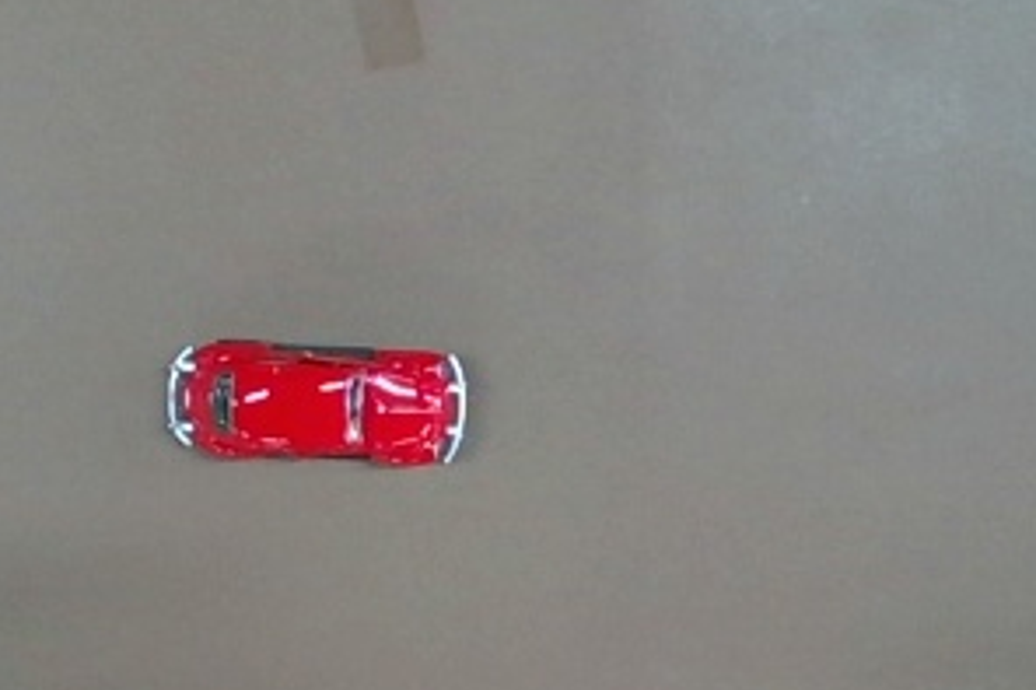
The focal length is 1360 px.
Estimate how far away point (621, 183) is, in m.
0.522
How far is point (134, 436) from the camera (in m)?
0.535
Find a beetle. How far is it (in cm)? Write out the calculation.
Location: (316, 404)
Edge pixels: (166, 396), (463, 409)
Apparent size = √((463 − 166)² + (409 − 396)²) = 297 px
Physical size ≈ 11.5 cm
Depth = focal length × physical size ÷ apparent size = 1360 × 11.5 ÷ 297 = 52.7 cm
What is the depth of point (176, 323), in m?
0.529
